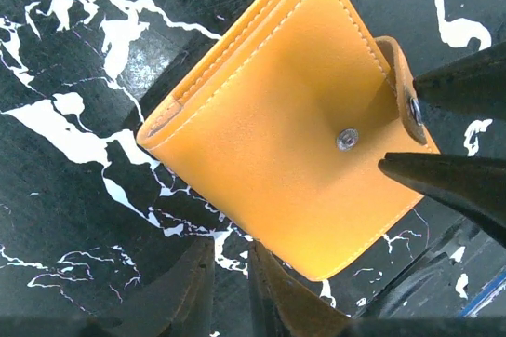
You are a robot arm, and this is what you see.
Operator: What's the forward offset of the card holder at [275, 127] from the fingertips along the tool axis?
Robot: Approximately 0.018 m
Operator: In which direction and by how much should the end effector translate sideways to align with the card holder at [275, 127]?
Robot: Right by 0.016 m
